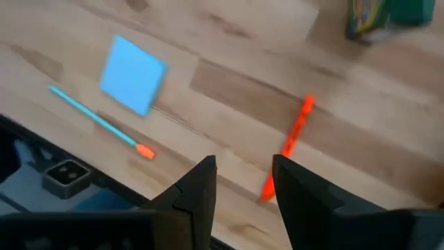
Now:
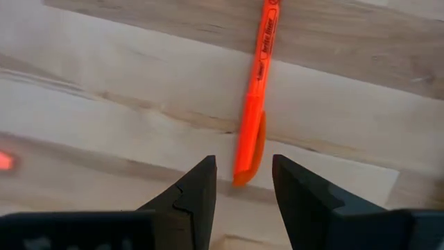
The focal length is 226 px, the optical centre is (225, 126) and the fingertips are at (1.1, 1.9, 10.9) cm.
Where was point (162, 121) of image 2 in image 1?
[232, 156]
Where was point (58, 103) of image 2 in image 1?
[183, 133]
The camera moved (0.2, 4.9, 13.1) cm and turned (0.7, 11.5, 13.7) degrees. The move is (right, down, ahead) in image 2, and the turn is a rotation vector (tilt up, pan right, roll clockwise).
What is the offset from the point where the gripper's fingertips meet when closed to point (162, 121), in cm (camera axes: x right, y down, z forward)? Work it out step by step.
Match in image 1: (232, 156)
Lens distortion: small
With the camera's turn undone = (232, 156) rotated by (-0.7, -11.5, -13.7) degrees = (194, 162)
Disparity in y = 162 - 121 = 41 px
Pixels from centre = 162 - 126 = 36 px
Depth = (focal length * move down - pixels from centre * move ahead) / disparity = (226 * 4.9 - 36 * 13.1) / 41 = (1107.4 - 471.6) / 41 = 635.8 / 41 = 15.5 cm
Right of the camera = (x - centre x) * depth / focal length = (162 - 225) * 15.5 / 226 = -4.3 cm
Down from the camera = (y - centre y) * depth / focal length = (121 - 126) * 15.5 / 226 = -0.3 cm
Offset = (right, down, depth) - fingertips = (-4.3, -0.3, 15.5) - (1.1, 1.9, 10.9) = (-5.4, -2.2, 4.6) cm
Between the fingers? no
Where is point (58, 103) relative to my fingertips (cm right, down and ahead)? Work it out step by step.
Match in image 1: (183, 133)
Lens distortion: small
With the camera's turn undone = (183, 133) rotated by (-0.7, -11.5, -13.7) degrees = (137, 152)
Disparity in x = 137 - 58 = 79 px
Pixels from centre = 137 - 225 = -88 px
Depth = (focal length * move right - pixels from centre * move ahead) / disparity = (226 * 0.2 - (-88) * 13.1) / 79 = (45.2 - (-1152.8)) / 79 = 1198 / 79 = 15.2 cm
Right of the camera ~ -11.4 cm
Down from the camera ~ -1.5 cm
Offset = (right, down, depth) - fingertips = (-11.4, -1.5, 15.2) - (1.1, 1.9, 10.9) = (-12.5, -3.4, 4.3) cm
Between the fingers? no
